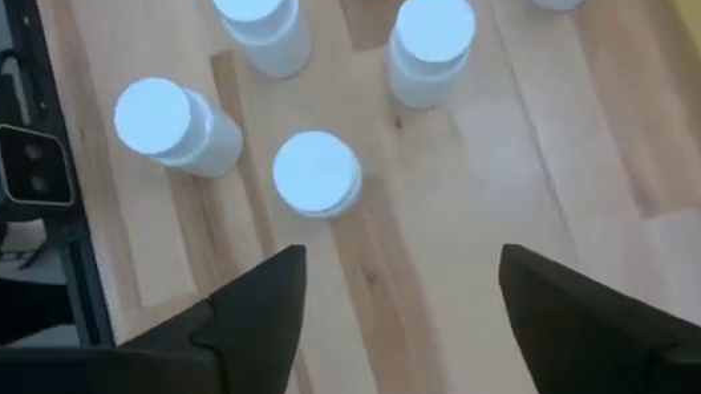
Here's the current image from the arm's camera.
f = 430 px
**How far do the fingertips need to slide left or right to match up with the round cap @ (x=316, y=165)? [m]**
0.031 m to the left

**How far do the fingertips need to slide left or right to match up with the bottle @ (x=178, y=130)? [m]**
0.093 m to the left

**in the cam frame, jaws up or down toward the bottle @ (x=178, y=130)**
up

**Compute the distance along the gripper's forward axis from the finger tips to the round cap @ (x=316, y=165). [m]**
0.083 m

